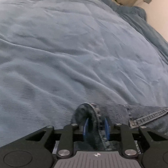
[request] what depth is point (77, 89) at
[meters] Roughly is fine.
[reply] 0.20 meters from the camera.
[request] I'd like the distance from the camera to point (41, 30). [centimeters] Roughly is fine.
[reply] Maybe 28 centimeters.
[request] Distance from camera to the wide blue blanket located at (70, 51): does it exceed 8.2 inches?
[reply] yep
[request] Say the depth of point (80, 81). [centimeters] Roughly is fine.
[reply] 21 centimeters.
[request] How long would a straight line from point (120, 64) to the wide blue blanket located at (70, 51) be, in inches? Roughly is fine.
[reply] About 5 inches, straight-line.
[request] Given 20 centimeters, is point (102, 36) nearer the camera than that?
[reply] nope
